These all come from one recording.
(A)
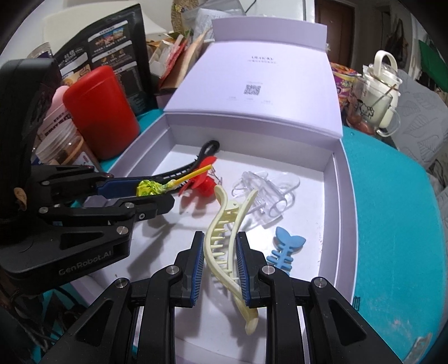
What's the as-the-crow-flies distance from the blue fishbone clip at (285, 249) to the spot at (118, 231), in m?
0.125

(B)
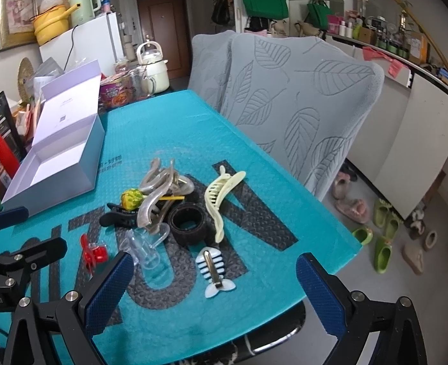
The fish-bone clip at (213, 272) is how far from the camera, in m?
0.176

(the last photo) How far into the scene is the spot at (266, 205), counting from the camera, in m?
0.236

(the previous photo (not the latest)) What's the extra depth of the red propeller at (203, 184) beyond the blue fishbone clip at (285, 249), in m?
0.034

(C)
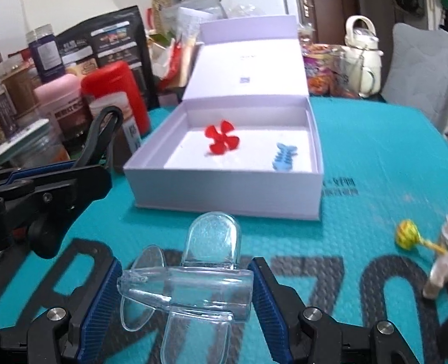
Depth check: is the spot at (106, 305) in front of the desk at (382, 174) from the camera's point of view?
yes

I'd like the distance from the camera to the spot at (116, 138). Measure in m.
0.351

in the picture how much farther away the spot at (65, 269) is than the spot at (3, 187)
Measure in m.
0.159

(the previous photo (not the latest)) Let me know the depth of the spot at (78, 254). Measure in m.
0.192

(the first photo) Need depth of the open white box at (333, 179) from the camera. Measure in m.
0.149

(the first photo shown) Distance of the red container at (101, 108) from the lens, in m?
0.191

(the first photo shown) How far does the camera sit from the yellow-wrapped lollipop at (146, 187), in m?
0.137

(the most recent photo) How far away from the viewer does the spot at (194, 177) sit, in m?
0.271

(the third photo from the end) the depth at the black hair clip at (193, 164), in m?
0.189

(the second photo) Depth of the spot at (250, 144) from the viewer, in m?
0.328

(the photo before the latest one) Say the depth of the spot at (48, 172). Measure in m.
0.326

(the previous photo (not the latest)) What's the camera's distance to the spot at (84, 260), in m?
0.187

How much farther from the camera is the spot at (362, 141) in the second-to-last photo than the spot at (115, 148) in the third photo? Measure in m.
0.838

